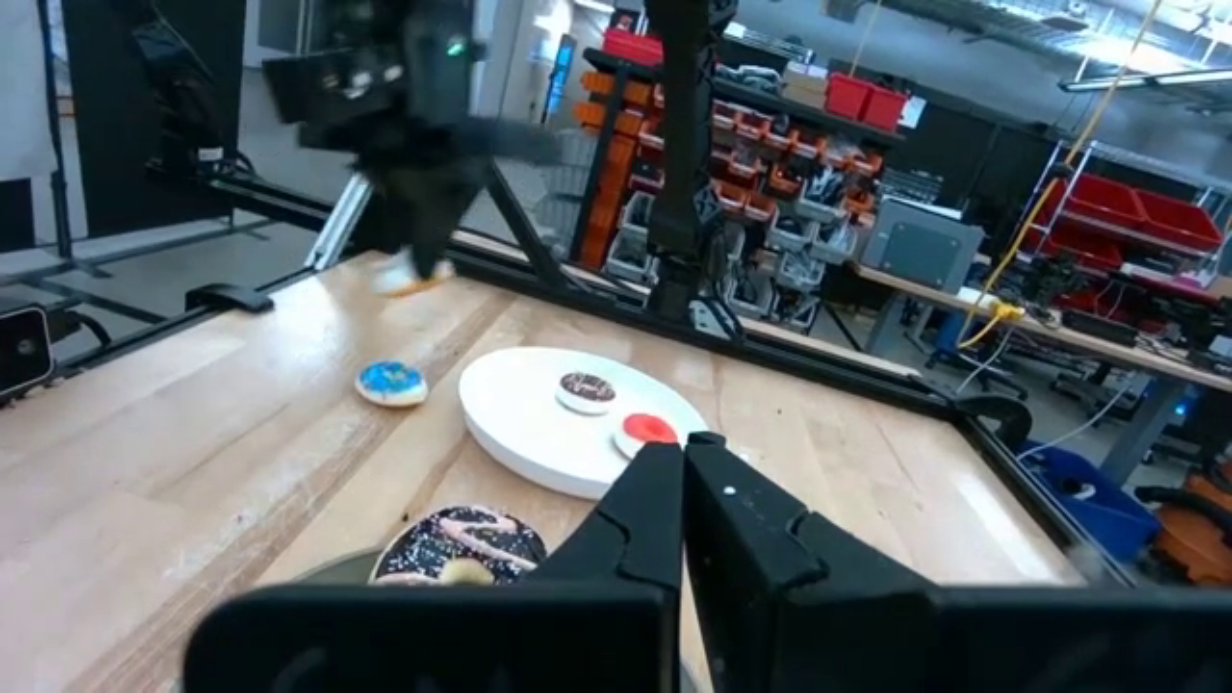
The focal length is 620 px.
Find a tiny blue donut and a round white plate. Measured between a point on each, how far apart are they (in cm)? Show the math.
Tiny blue donut: pixel (391, 384), depth ≈ 44.2 cm
Round white plate: pixel (549, 441), depth ≈ 43.2 cm
Offset across the image ≈ 12.0 cm
Depth offset = 44.2 − 43.2 = 1.0 cm
Total distance = √(offset across the image² + depth offset²) = √(12.0² + 1.0²) = 12.0 cm
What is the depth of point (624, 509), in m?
0.075
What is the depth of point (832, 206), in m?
2.130
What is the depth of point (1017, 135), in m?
3.496
